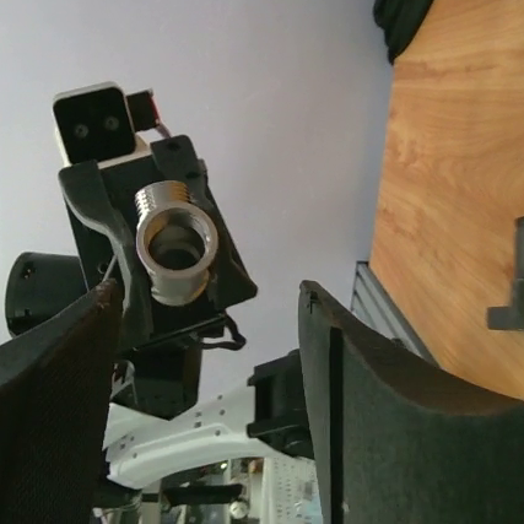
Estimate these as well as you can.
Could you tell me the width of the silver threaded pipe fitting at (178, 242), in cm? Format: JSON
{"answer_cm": 2.6}
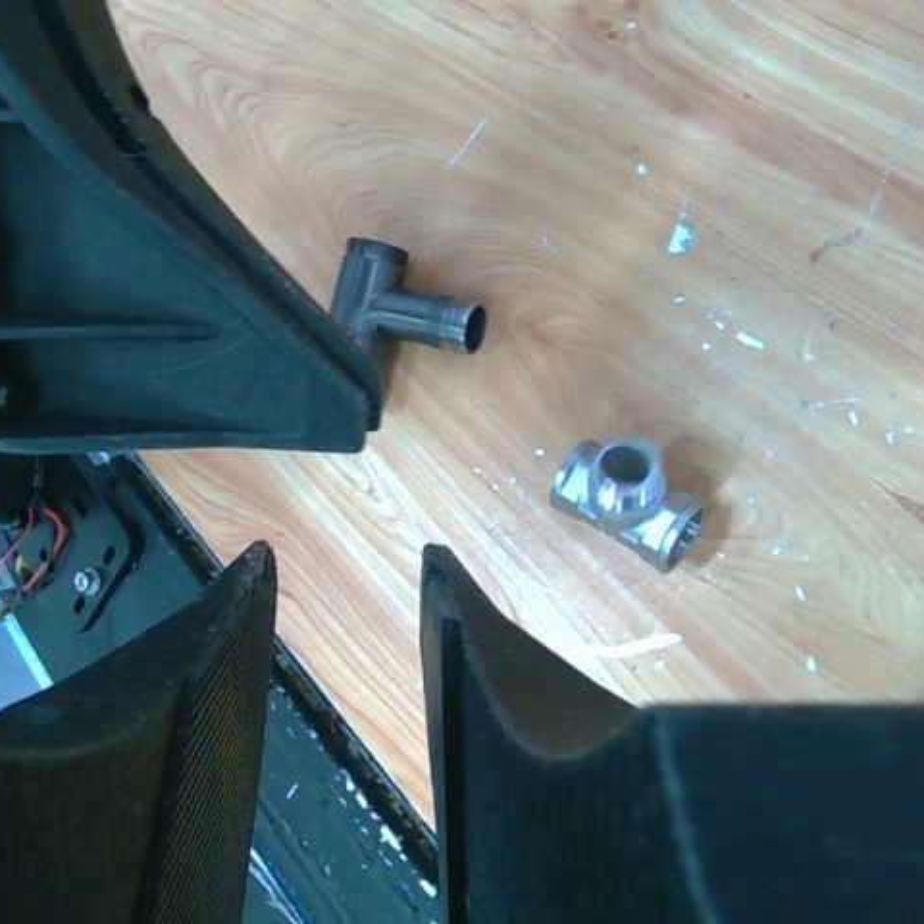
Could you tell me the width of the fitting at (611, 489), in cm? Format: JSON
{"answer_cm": 2.9}
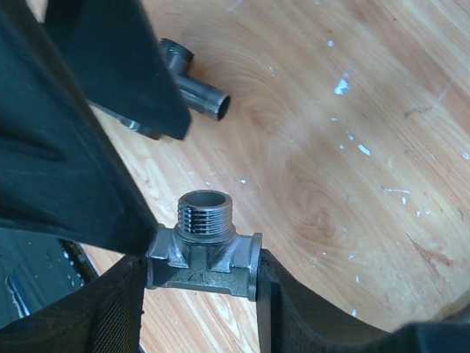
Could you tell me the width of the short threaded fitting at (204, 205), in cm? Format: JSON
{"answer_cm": 1.9}
